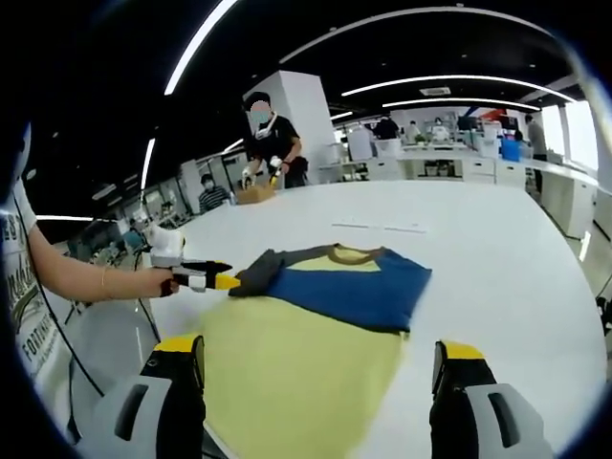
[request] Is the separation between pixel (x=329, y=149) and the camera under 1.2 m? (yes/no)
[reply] no
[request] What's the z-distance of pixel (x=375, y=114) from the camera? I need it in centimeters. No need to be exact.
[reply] approximately 526 cm
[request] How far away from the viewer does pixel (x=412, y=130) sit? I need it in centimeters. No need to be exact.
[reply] approximately 454 cm
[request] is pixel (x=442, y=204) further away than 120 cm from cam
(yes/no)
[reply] no
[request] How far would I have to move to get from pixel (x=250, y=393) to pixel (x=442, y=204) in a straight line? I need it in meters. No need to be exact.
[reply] approximately 0.73 m
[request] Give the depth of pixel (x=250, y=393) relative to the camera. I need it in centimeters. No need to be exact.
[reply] approximately 20 cm
